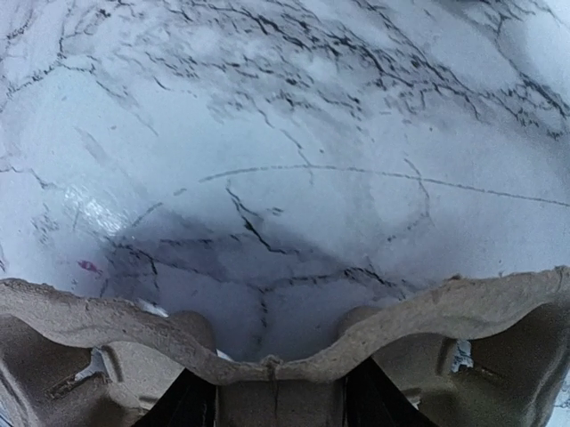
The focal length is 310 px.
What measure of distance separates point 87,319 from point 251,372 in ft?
0.146

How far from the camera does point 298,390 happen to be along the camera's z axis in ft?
0.234

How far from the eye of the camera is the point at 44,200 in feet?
0.328

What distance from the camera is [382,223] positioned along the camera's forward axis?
10.0cm

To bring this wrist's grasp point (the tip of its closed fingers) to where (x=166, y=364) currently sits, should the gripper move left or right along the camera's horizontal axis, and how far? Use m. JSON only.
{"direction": "left", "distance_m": 0.039}

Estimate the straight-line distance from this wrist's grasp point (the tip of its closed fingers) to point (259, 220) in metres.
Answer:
0.050

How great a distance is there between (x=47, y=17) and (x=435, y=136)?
0.166m

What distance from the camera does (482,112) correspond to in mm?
94

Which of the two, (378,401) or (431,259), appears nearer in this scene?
(378,401)

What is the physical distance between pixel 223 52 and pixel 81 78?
0.057 m

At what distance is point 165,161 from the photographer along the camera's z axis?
98mm

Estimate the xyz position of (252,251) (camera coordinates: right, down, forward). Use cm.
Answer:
(-0.8, 1.3, 10.2)

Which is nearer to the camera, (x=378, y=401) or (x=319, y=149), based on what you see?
(x=378, y=401)

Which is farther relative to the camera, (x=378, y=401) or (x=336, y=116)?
(x=336, y=116)

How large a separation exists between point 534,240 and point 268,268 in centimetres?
11.5

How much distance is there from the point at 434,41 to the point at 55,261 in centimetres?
17.1

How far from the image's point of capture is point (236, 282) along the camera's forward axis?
0.103 meters

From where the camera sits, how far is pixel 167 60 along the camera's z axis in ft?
0.304

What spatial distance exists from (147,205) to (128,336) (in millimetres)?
47

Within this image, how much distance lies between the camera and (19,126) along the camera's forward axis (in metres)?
0.096

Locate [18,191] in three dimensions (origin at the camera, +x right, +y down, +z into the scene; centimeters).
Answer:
(-11.2, -0.8, 10.0)

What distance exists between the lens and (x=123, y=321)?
0.067m

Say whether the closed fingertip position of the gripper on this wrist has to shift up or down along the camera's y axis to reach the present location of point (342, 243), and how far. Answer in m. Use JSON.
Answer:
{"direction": "up", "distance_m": 0.041}

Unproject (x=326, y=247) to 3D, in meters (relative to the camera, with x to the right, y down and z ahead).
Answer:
(0.016, 0.012, 0.101)

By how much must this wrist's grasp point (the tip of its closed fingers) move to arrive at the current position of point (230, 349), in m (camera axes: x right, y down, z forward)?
(-0.019, 0.000, 0.013)
